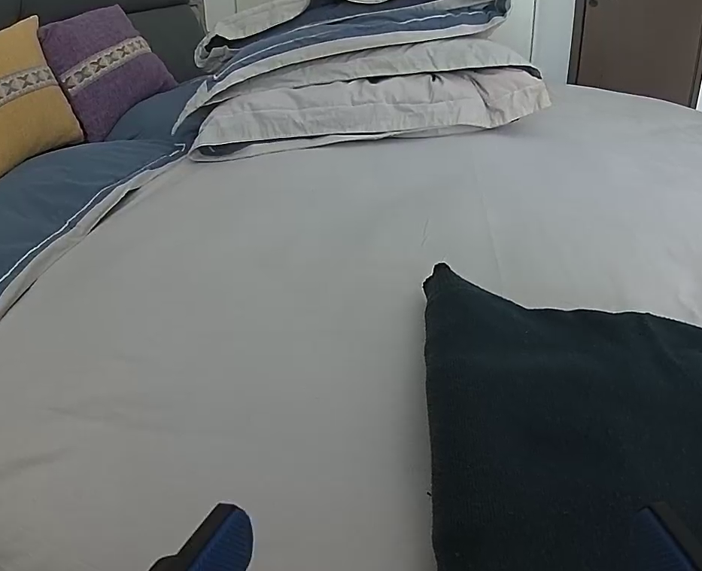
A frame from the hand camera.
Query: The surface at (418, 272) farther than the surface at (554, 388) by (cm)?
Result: Estimated 17.4 cm.
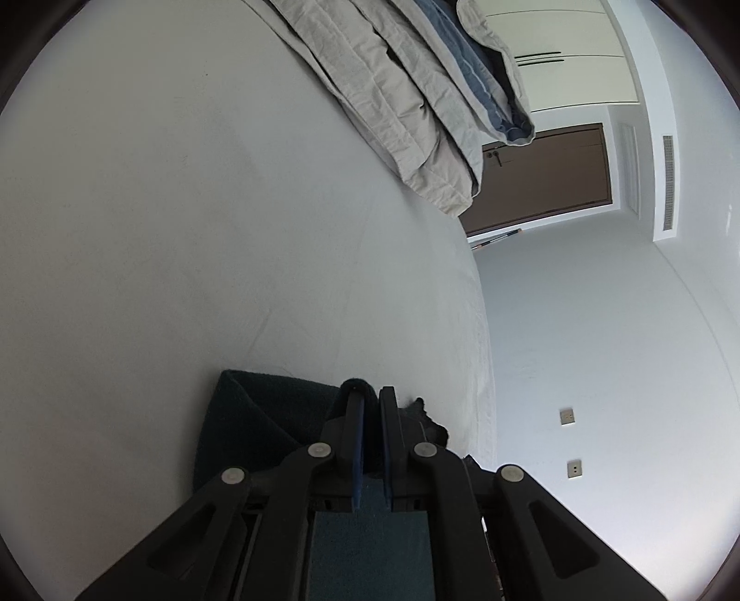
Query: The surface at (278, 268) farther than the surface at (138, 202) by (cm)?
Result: Estimated 8.4 cm.
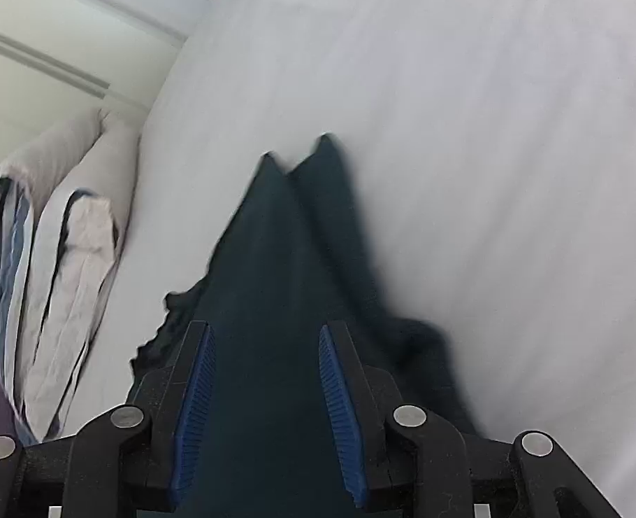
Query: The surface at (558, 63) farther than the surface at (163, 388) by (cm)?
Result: Estimated 5.8 cm.
